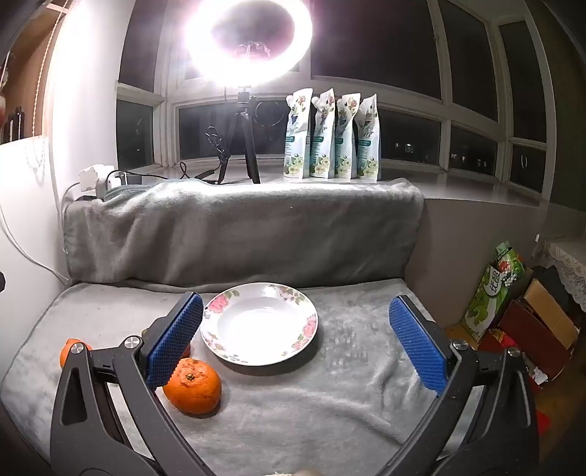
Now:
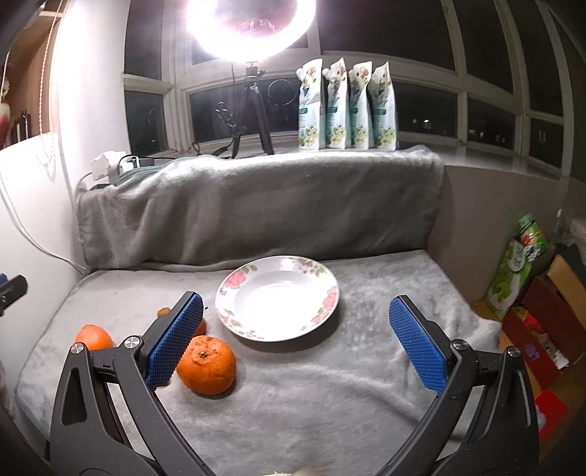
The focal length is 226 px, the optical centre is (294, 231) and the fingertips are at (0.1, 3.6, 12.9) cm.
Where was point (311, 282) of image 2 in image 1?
[291, 309]
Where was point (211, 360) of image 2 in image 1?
[199, 382]
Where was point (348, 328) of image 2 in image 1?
[327, 353]
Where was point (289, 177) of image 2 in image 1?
[275, 208]
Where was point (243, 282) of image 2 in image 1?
[226, 307]
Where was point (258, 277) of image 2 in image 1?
[240, 302]
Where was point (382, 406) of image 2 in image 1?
[360, 425]
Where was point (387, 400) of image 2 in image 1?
[365, 420]
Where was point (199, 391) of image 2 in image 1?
[186, 411]
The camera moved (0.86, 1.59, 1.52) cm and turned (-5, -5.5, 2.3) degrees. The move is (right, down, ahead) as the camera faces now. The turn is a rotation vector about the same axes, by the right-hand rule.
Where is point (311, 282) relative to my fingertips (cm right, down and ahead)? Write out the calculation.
In image 1: (291, 309)
Lens distortion: small
With the camera's turn undone = (291, 309) rotated by (5, 5.5, -2.3) degrees = (315, 287)
Parallax in y = 287 - 282 = 5 px, too small to triangulate
Depth ≈ 35.0 cm
Right of the camera ≈ 2.7 cm
Down from the camera ≈ 8.1 cm
Offset = (right, down, depth) - fingertips = (2.7, 8.1, 35.0) - (0.1, 3.6, 12.9) = (2.6, 4.5, 22.1) cm
Between the fingers? no
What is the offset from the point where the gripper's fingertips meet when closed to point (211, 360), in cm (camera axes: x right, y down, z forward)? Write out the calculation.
In image 1: (199, 382)
Lens distortion: too large to triangulate
Depth ≈ 19.8 cm
Right of the camera ≈ -8.7 cm
Down from the camera ≈ 13.6 cm
Offset = (right, down, depth) - fingertips = (-8.7, 13.6, 19.8) - (0.1, 3.6, 12.9) = (-8.8, 10.0, 6.9) cm
Between the fingers? no
